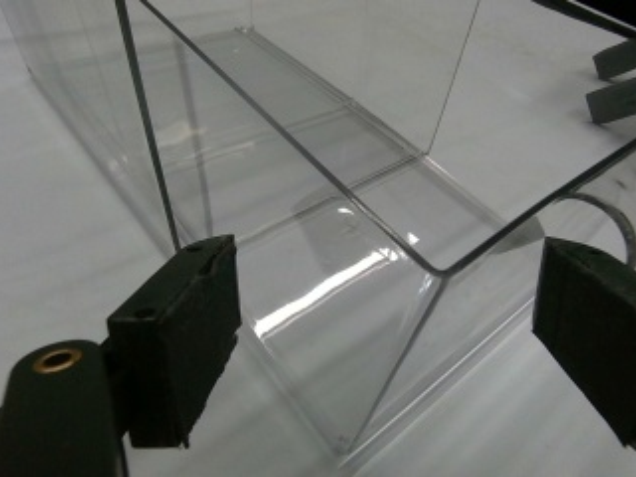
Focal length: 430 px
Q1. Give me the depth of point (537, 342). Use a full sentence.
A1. Point (537, 342) is at a depth of 0.173 m.

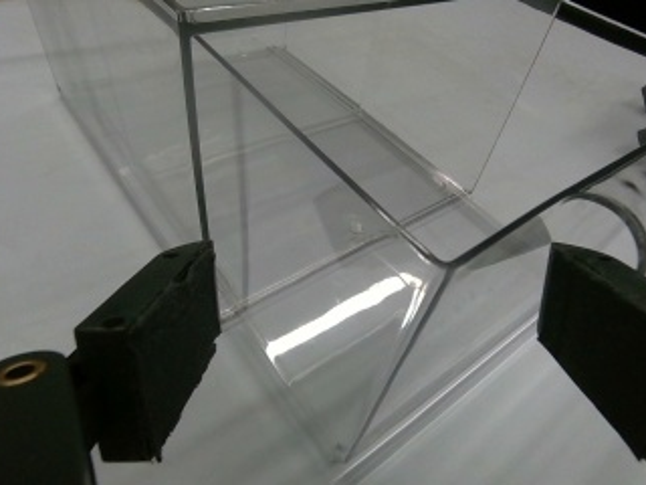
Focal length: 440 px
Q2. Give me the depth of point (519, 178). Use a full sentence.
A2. Point (519, 178) is at a depth of 0.261 m.

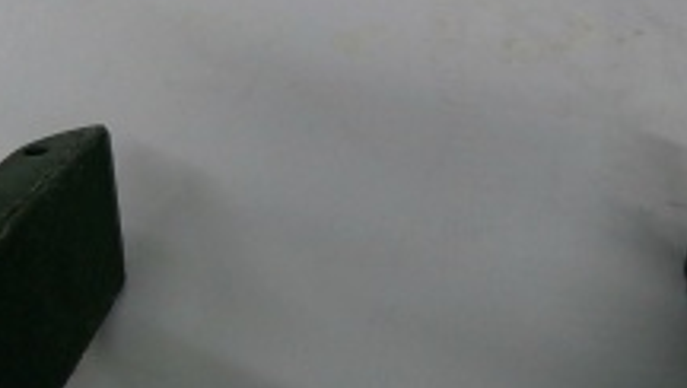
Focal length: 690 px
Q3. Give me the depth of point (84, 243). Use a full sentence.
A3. Point (84, 243) is at a depth of 0.088 m.

